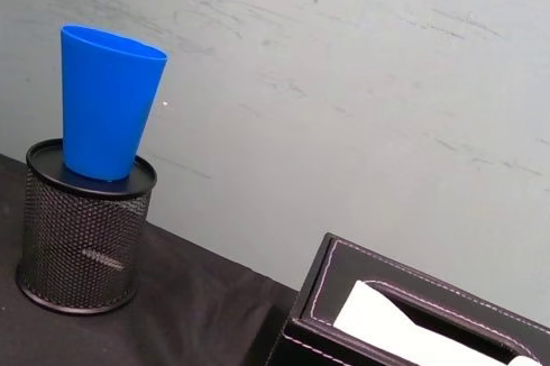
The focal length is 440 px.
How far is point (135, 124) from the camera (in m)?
0.27
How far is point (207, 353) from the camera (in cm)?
31.5
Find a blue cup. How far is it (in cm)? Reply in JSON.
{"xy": [111, 73], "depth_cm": 24.3}
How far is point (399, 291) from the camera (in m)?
0.28
